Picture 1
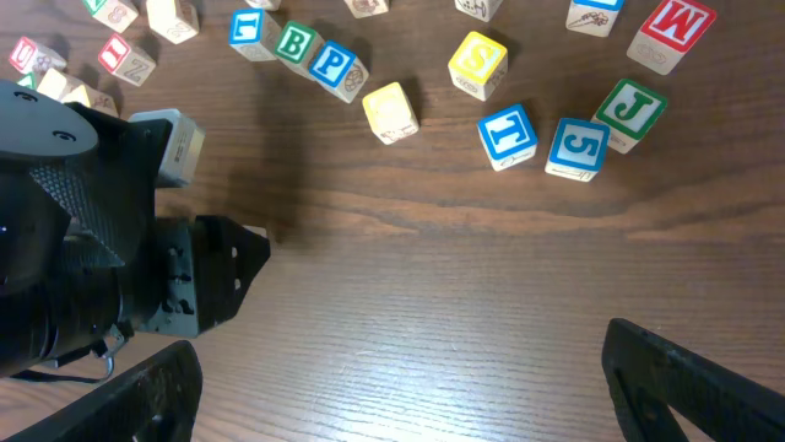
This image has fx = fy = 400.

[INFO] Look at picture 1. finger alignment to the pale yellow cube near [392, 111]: 0.1 centimetres to the right; 2.3 centimetres up
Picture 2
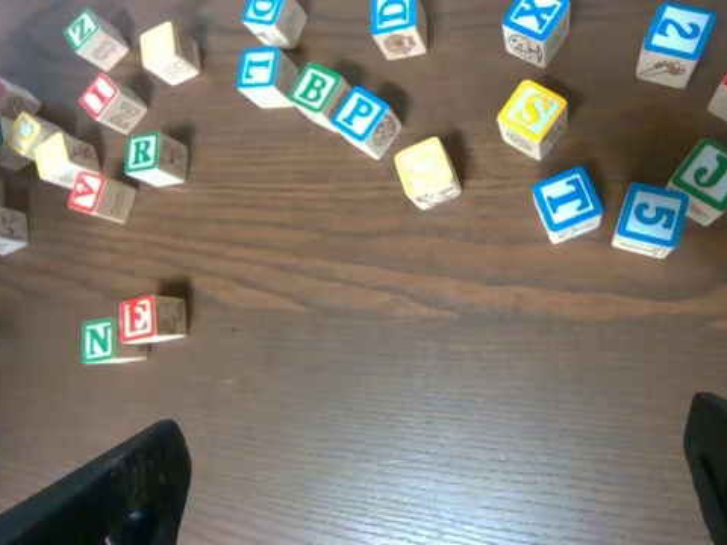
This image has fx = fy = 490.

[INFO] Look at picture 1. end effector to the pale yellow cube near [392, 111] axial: 21.7 centimetres
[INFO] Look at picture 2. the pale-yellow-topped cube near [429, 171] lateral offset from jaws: 0.4 centimetres to the right
